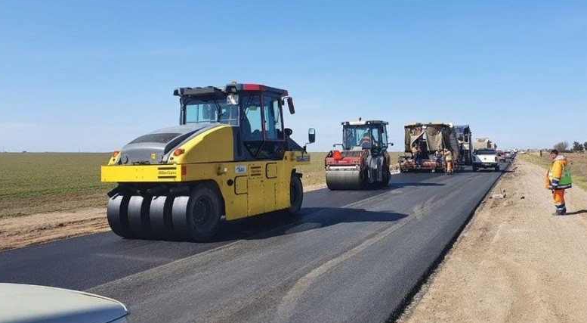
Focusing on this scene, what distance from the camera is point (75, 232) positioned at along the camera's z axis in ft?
32.2

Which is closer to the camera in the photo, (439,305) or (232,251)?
(439,305)

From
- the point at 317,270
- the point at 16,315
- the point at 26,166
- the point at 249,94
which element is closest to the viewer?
the point at 16,315

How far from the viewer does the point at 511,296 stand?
5.59 meters

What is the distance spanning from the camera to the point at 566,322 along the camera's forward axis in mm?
4753

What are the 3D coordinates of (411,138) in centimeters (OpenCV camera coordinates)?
(706, -140, 3063)

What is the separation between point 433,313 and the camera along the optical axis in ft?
16.5

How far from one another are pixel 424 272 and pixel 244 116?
4956 millimetres

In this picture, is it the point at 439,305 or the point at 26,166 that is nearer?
the point at 439,305

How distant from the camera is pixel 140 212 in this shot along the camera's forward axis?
28.2ft

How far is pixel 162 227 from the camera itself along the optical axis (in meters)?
8.38

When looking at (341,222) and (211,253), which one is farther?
(341,222)

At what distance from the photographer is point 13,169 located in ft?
169

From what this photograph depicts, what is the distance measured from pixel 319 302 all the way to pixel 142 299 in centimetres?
183

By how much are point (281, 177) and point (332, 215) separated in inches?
66.7

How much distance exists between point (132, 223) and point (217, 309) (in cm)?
420

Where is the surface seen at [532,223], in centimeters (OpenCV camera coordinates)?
(498, 129, 1066)

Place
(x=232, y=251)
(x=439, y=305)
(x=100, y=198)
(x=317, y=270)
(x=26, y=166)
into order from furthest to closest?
1. (x=26, y=166)
2. (x=100, y=198)
3. (x=232, y=251)
4. (x=317, y=270)
5. (x=439, y=305)

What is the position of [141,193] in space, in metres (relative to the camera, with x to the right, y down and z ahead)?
(-2.62, 0.55, 8.84)

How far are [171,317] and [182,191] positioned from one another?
390 cm

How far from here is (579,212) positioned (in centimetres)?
1210

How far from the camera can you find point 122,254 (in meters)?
7.49

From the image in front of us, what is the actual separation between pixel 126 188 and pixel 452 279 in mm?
5719
